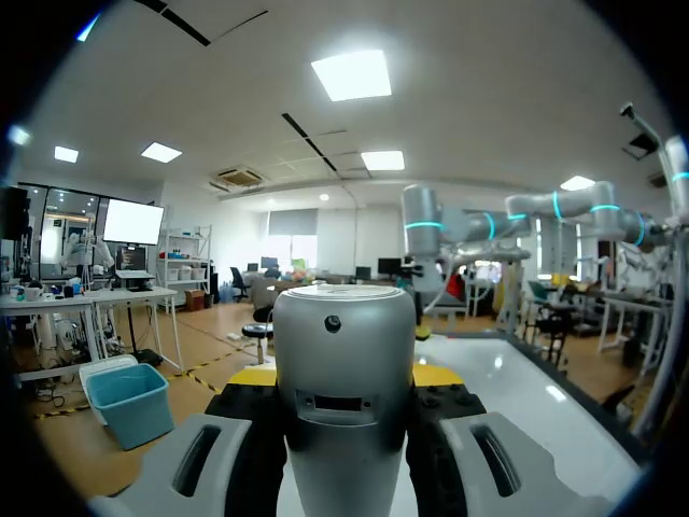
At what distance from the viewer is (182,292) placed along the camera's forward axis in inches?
143.05

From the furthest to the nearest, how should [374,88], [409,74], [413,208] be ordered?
[374,88], [409,74], [413,208]

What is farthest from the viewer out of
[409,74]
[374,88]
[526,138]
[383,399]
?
[526,138]

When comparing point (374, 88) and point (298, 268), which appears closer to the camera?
point (374, 88)

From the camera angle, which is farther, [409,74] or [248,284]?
[248,284]

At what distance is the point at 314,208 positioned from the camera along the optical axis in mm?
5341

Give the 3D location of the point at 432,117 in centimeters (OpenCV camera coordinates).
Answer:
(90.4, -163.6, 200.5)

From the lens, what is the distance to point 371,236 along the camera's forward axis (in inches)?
198.56

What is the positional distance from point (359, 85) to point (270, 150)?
5.923ft

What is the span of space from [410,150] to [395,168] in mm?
616

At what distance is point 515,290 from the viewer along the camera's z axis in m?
1.914

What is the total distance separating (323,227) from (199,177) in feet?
9.948

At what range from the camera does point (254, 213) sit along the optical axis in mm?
5666

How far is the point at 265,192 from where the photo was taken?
14.615 feet

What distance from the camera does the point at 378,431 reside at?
65 mm

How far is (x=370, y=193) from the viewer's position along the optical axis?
4527 mm

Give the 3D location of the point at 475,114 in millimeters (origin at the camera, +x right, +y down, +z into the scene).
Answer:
(1332, -1615, 1754)

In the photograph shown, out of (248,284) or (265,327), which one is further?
(248,284)

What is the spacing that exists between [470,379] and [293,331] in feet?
1.695

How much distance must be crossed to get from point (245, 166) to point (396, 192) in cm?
291.8

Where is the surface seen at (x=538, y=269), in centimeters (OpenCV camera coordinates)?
(385.5, 6.7, 348.4)

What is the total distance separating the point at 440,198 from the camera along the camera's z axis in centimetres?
444.3

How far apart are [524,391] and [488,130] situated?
9.189ft
